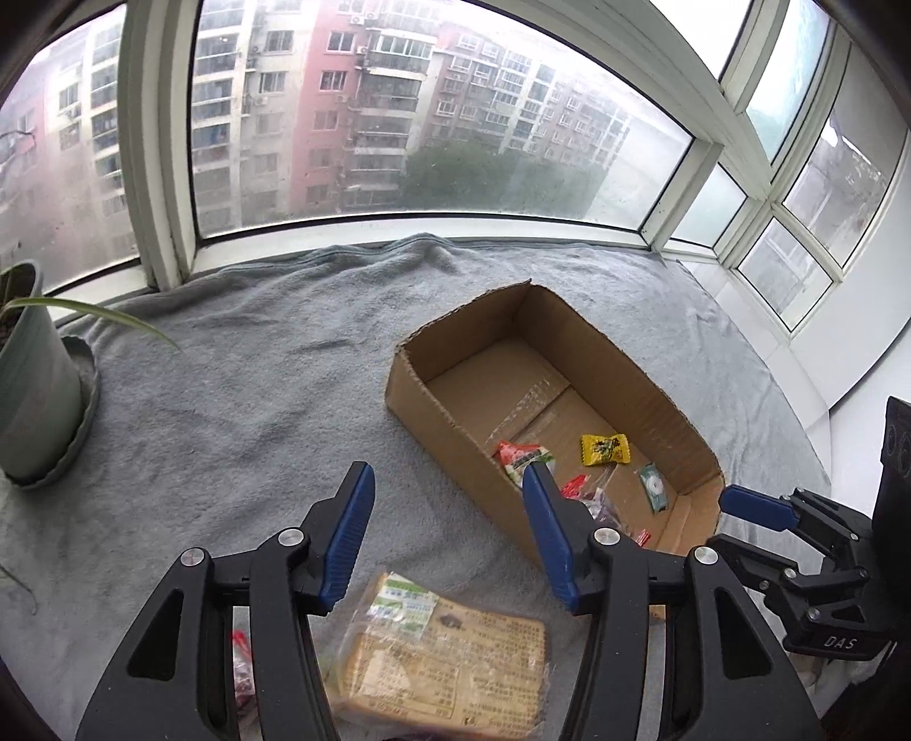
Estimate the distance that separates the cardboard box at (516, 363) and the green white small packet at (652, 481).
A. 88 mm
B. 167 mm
B
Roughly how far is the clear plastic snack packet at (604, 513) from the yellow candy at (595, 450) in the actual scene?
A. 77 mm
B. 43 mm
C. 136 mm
A
